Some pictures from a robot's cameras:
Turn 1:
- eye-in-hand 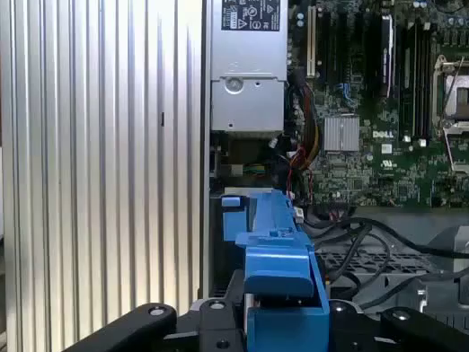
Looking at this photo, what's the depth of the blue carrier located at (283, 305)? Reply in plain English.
Around 10.5 centimeters.

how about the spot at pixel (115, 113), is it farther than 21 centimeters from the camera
Yep.

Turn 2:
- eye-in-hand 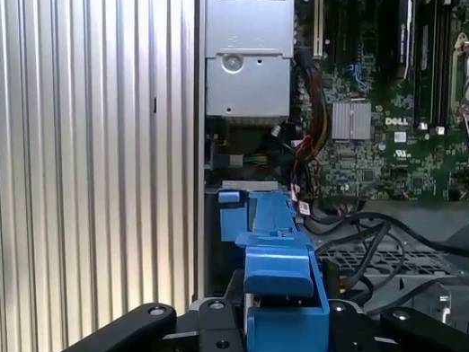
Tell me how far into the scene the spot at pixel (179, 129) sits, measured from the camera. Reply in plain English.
Its depth is about 43.1 centimeters.

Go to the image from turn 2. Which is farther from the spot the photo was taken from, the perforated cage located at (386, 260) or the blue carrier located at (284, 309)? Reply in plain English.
It would be the perforated cage.

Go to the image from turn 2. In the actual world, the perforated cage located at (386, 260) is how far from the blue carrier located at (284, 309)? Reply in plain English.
Approximately 31.8 centimeters.

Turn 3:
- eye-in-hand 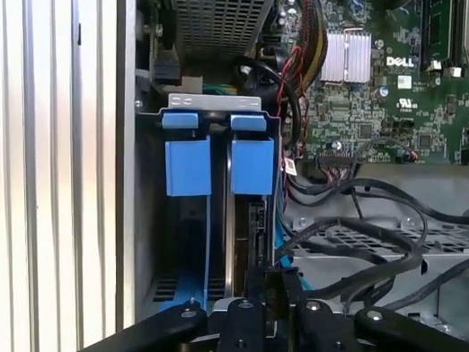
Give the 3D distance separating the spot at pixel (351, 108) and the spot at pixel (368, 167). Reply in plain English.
Roughly 5.7 centimeters in a straight line.

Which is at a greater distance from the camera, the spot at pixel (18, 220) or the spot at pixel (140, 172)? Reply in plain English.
Looks like the spot at pixel (18, 220).

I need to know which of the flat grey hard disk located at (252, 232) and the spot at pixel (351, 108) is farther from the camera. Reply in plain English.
The spot at pixel (351, 108), I'd say.

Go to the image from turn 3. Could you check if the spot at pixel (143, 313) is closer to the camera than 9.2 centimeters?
Nope.

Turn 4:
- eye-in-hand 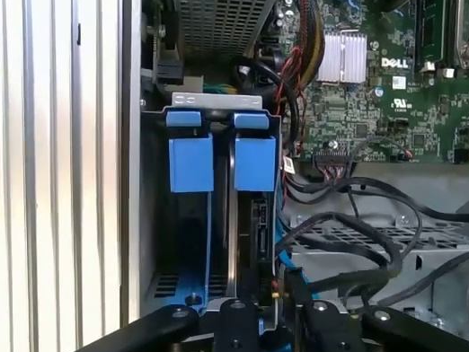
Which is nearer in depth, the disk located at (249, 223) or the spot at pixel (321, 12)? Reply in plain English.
Looks like the disk located at (249, 223).

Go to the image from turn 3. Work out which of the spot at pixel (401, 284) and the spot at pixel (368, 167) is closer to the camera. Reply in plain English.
The spot at pixel (401, 284) is closest.

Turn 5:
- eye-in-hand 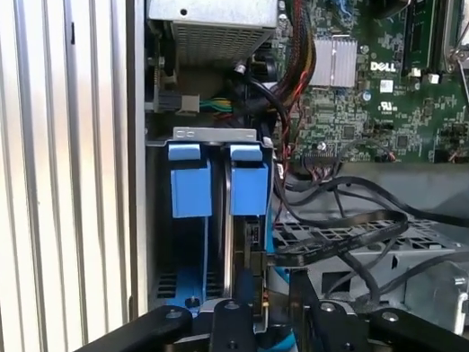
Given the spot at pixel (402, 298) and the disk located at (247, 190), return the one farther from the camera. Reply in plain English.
Farther: the spot at pixel (402, 298)

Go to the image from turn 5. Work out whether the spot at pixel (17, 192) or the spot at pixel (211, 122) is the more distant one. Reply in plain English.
The spot at pixel (17, 192).

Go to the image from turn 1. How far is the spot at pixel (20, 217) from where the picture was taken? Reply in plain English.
Somewhere near 47.6 centimeters.

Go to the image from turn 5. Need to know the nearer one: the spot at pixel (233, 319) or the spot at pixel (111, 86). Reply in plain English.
The spot at pixel (233, 319) is closest.

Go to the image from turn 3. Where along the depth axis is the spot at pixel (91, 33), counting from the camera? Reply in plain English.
Somewhere near 30.7 centimeters.

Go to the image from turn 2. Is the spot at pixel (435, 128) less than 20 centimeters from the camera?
Nope.

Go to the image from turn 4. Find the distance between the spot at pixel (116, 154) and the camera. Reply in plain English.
That's 31.7 centimeters.

